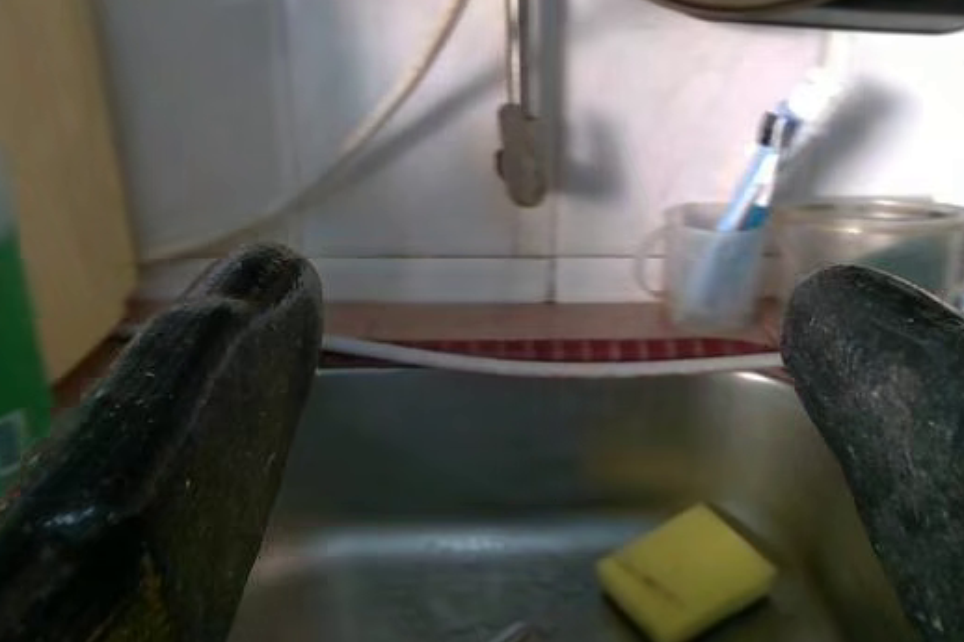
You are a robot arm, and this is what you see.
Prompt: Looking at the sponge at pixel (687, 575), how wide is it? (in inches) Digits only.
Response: 3

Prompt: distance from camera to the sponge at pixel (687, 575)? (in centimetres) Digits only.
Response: 48

